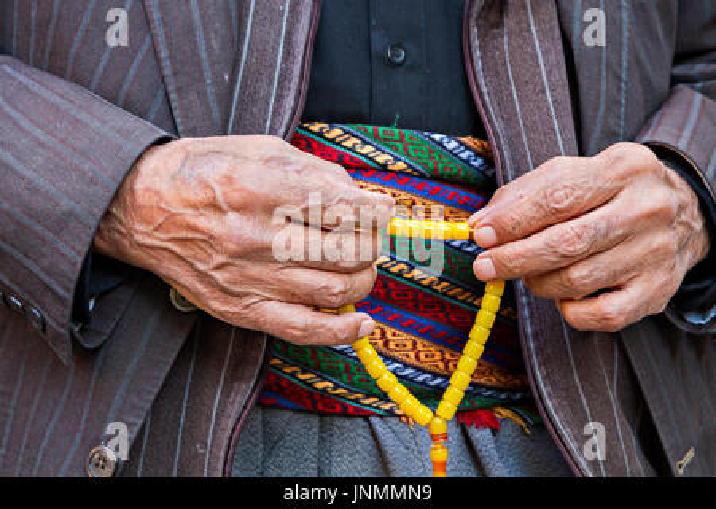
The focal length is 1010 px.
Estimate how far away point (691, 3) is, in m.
0.606
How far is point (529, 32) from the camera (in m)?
0.571
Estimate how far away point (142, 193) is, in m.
0.487
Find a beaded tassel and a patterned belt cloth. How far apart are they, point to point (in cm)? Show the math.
Beaded tassel: at (463, 361), depth ≈ 53.6 cm
Patterned belt cloth: at (409, 288), depth ≈ 55.1 cm
Difference in the image plane ≈ 4.7 cm
Depth difference = 55.1 − 53.6 = 1.5 cm
Straight-line distance = √(difference in the image plane² + depth difference²) = √(4.7² + 1.5²) = 4.9 cm
